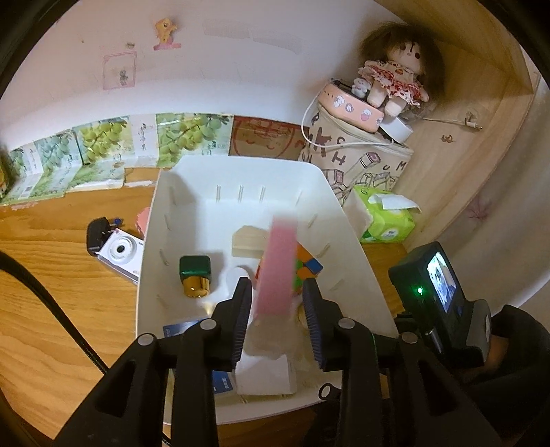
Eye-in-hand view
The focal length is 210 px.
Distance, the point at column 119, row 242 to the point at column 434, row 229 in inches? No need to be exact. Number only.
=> 21
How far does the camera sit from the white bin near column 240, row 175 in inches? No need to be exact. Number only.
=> 12
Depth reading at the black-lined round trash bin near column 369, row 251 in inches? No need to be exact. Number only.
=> Not in frame.
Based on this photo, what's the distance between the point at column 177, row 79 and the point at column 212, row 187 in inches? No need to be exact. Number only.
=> 8
